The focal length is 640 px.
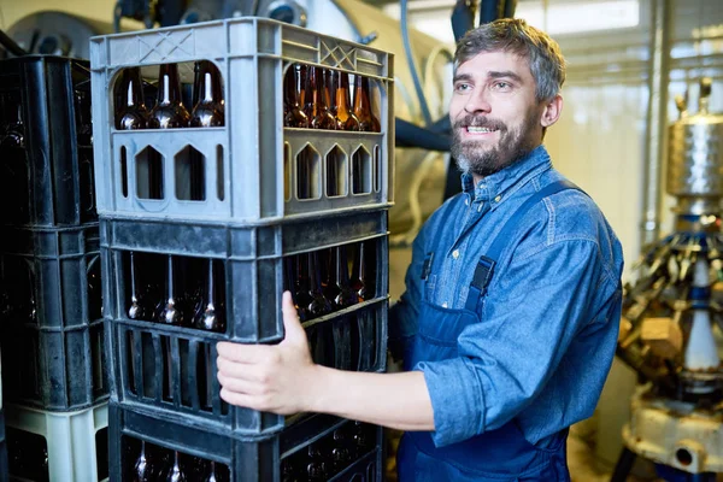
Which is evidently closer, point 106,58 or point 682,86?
point 106,58

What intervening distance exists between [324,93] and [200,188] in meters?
0.36

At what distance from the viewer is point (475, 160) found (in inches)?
63.2

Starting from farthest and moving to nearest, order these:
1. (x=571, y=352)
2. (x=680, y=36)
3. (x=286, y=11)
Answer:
(x=680, y=36) > (x=286, y=11) > (x=571, y=352)

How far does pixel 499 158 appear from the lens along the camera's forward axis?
158cm

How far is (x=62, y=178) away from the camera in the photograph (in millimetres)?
1479

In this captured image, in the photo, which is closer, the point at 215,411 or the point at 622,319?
the point at 215,411

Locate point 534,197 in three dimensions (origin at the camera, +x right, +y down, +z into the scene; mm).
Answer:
(397, -101, 1479)

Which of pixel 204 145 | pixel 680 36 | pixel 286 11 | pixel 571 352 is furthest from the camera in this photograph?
pixel 680 36

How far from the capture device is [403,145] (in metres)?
2.51

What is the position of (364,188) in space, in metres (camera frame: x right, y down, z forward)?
(0.01, -0.12, 1.51)

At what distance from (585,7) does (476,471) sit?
3477 mm

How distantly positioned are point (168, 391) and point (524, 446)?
2.68 ft

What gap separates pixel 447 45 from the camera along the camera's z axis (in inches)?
131

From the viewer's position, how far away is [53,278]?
1.47m

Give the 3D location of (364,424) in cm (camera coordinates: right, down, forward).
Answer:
(1, 45, 157)

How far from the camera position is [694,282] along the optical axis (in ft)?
9.16

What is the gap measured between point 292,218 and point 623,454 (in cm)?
235

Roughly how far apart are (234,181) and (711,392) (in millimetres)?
2446

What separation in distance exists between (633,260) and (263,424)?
11.4 feet

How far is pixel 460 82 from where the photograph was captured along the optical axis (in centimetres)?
166

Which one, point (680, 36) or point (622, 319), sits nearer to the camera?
point (622, 319)

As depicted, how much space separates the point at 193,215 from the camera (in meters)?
1.18
